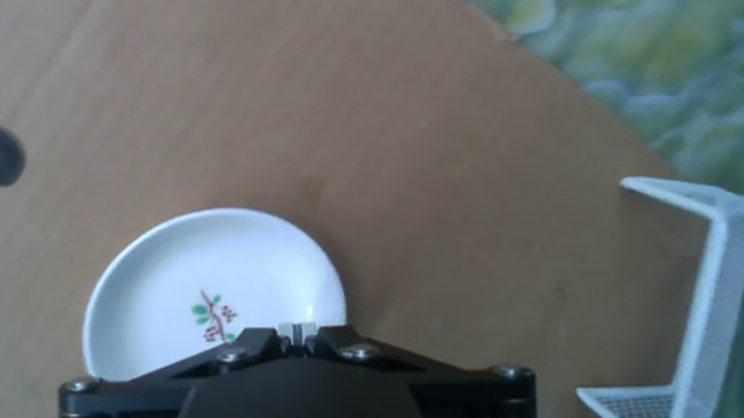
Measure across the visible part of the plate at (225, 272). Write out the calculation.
True span ≈ 8.6 cm
Opposite edges: (85, 316), (323, 254)
Apparent span = sqrt((323 - 85)^2 + (316 - 254)^2) = 246 px
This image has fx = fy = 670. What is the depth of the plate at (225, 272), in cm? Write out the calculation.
Depth = focal length * true span / apparent span = 670 * 8.6 / 246 = 23.4 cm
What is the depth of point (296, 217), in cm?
28.1
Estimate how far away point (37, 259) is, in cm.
25.9
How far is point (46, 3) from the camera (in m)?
0.241
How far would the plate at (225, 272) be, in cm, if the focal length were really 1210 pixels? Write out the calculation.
Depth = focal length * true span / apparent span = 1210 * 8.6 / 246 = 42.3 cm
